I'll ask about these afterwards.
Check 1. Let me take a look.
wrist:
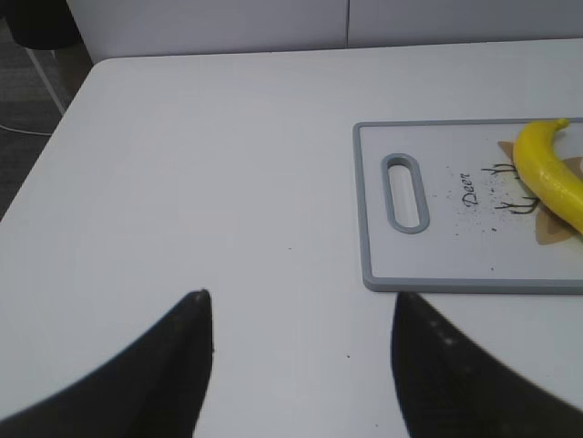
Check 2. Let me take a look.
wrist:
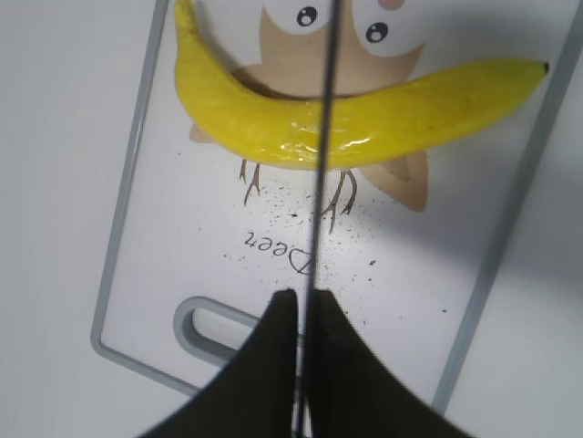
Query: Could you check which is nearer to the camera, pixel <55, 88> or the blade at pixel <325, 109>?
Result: the blade at pixel <325, 109>
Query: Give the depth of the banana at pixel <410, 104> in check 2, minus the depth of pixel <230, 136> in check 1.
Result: -13.4 in
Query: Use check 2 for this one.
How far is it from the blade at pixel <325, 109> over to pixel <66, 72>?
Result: 7.1 in
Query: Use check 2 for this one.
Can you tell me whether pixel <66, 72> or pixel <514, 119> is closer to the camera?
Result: pixel <514, 119>
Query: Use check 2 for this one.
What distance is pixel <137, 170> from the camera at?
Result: 11.0 in
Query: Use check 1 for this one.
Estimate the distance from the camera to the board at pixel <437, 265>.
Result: 15.7 in
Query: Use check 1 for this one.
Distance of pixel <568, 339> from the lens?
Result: 13.9 in
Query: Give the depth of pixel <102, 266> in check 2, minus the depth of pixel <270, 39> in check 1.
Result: -14.3 in
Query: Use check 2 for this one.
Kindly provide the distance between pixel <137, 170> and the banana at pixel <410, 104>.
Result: 6.7 in
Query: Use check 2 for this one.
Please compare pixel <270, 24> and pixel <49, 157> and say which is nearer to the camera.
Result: pixel <270, 24>
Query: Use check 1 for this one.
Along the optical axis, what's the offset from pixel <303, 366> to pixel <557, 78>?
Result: 9.2 in
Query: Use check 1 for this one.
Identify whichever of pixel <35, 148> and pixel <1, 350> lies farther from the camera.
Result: pixel <35, 148>
